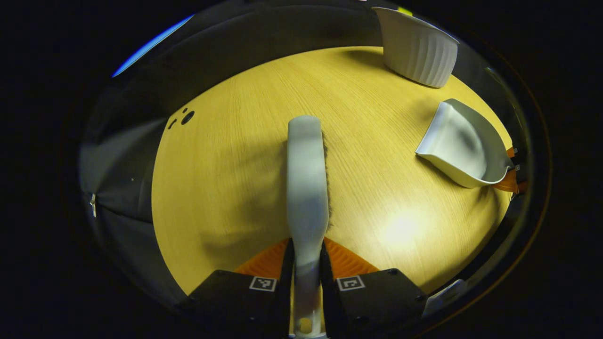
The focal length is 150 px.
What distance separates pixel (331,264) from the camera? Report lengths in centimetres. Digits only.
8.1

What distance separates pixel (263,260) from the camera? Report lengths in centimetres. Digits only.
8.5

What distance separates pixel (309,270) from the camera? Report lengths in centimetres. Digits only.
8.8

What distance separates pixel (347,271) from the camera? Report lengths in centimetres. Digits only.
7.1

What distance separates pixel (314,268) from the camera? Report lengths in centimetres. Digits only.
8.9

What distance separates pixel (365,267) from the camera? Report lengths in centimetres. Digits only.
7.3

